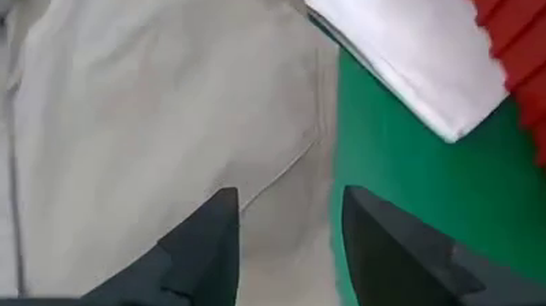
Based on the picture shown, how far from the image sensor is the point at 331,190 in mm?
341

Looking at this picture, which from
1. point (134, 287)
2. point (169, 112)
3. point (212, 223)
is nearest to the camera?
point (134, 287)

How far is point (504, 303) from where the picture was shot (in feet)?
0.20

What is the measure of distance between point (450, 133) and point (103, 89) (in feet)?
0.89

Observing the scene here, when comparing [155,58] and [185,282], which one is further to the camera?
[155,58]

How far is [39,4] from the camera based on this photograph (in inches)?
14.49

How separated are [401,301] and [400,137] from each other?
298 mm

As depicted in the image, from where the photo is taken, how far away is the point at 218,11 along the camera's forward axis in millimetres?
335

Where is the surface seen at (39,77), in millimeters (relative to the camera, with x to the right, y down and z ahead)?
(-188, -61, 342)

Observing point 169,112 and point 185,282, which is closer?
point 185,282

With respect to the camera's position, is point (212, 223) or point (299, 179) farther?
point (299, 179)

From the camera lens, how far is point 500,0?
36.0 centimetres

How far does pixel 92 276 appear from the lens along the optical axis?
29.4cm

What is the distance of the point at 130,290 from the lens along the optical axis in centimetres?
6.0

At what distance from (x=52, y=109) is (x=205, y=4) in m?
0.14

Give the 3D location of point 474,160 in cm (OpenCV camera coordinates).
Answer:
(15.8, 0.6, 35.8)

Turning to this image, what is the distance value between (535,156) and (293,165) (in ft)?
0.64

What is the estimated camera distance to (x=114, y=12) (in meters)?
0.33

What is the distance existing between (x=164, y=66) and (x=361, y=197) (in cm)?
25.1

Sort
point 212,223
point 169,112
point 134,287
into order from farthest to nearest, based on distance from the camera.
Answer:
point 169,112, point 212,223, point 134,287

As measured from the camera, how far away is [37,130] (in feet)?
1.10

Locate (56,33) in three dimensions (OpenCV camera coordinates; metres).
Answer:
(-0.172, -0.095, 0.340)
